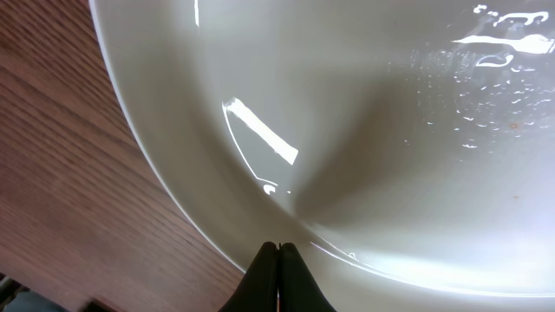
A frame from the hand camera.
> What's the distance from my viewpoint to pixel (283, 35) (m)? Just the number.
0.079
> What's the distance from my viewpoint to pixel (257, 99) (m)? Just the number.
0.090
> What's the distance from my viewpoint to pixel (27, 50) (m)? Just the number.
0.103
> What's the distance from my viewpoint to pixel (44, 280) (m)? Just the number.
0.240
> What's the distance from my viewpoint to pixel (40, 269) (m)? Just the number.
0.228
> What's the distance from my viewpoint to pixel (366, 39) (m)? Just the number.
0.075
